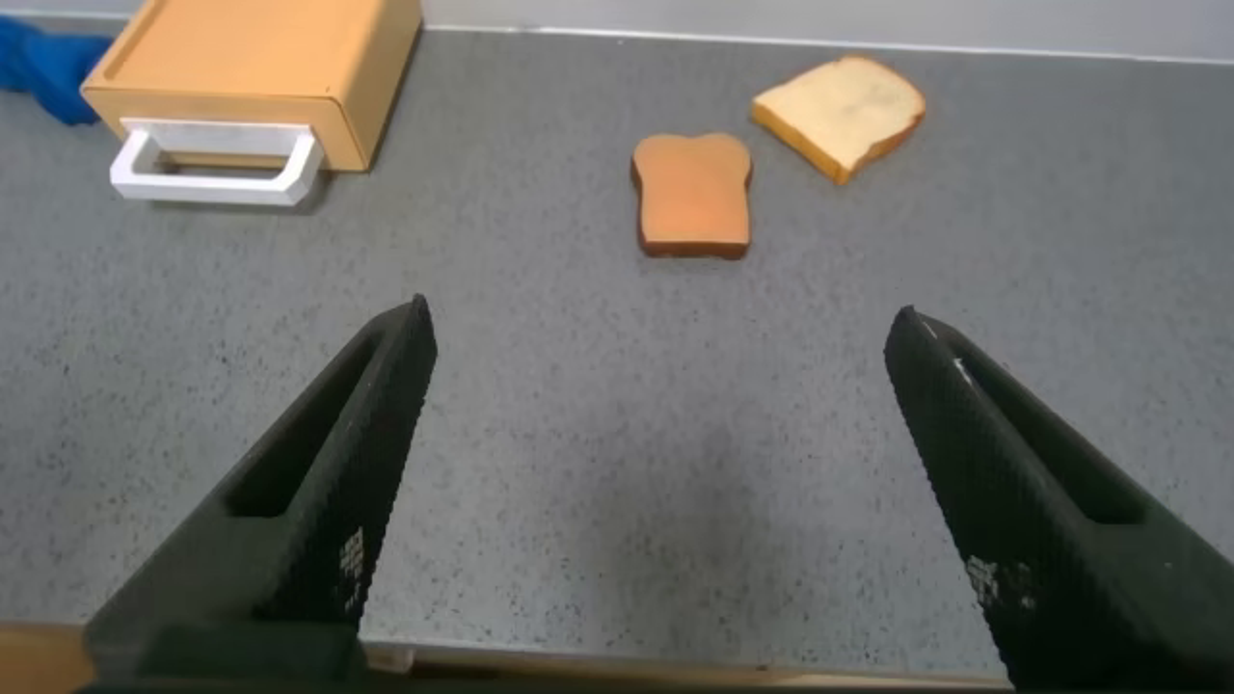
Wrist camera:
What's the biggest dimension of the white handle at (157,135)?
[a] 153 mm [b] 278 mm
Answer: [a] 153 mm
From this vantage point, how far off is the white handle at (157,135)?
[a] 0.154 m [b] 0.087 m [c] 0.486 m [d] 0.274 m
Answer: [c] 0.486 m
